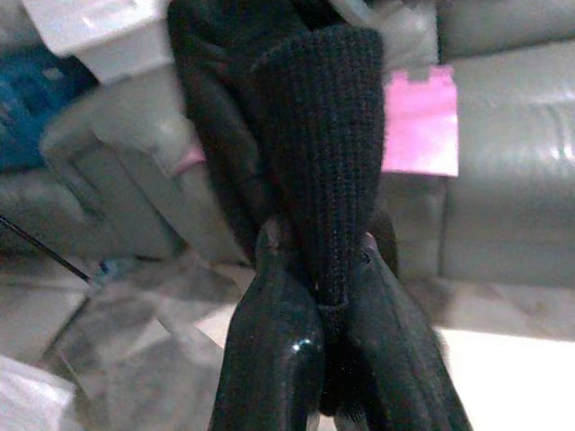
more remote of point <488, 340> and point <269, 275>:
Point <488, 340>.
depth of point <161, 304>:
110.3cm.
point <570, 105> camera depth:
60.1cm.
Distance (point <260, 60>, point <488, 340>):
89.5cm.
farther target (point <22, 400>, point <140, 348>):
Point <140, 348>.
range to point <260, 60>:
6.2cm.
